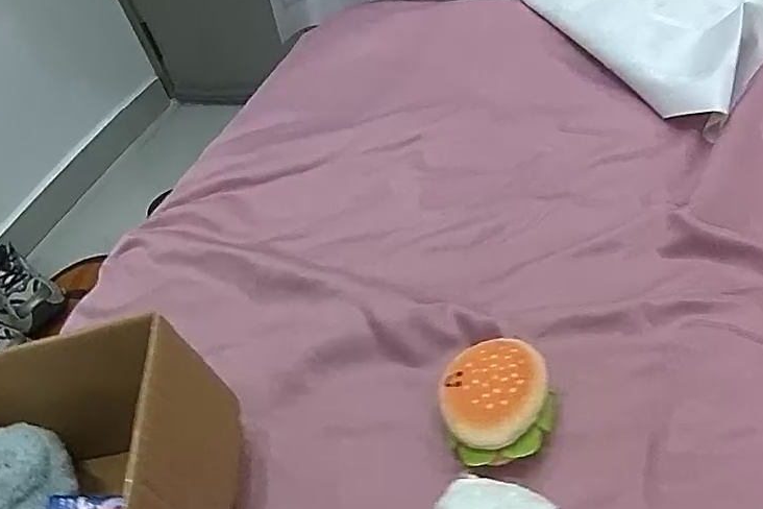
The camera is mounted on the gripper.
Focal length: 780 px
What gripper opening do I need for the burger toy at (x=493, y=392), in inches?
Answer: Just about 1.9 inches.
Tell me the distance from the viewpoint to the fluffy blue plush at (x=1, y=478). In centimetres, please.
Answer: Roughly 34.3 centimetres.
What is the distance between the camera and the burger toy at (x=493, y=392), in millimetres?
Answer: It's about 321 millimetres away.
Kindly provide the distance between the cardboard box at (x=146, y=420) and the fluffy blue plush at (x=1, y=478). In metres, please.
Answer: Just about 0.092 metres.
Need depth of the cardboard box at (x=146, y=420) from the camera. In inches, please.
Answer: I'd say 11.9 inches.
